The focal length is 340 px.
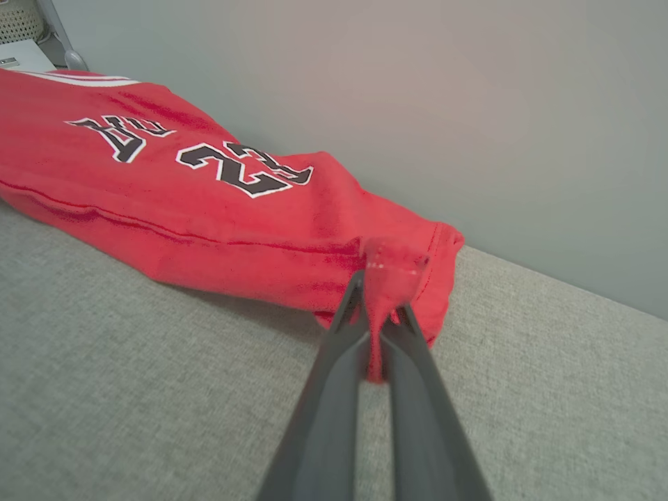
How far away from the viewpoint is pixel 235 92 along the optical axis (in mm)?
420

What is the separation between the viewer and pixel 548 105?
0.826 feet

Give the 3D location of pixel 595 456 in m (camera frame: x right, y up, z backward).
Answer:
(0.103, -0.082, -0.124)

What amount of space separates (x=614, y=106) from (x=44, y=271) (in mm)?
357

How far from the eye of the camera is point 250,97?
41.3 centimetres

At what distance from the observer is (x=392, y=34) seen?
280 millimetres

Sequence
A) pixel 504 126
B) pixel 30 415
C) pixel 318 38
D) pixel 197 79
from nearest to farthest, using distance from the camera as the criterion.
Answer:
pixel 30 415 → pixel 504 126 → pixel 318 38 → pixel 197 79

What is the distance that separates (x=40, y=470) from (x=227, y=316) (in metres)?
0.072

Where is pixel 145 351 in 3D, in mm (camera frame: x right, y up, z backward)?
(-71, -38, -134)

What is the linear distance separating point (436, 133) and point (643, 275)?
0.241 meters

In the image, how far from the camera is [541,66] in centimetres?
23.8

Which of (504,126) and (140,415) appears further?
(504,126)

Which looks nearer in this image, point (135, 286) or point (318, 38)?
point (135, 286)

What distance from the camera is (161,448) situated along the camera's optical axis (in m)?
0.113

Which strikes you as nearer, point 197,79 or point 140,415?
point 140,415

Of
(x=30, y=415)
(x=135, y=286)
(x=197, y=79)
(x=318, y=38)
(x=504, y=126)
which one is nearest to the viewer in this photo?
(x=30, y=415)

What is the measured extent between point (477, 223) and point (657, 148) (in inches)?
6.35

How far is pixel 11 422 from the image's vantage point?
4.50 inches

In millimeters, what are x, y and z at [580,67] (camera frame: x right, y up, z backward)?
(175, 131, -225)

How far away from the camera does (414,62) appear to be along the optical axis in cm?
28.6

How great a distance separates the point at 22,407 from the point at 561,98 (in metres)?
0.348

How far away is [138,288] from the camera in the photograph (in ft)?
0.497

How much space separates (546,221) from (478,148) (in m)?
0.099
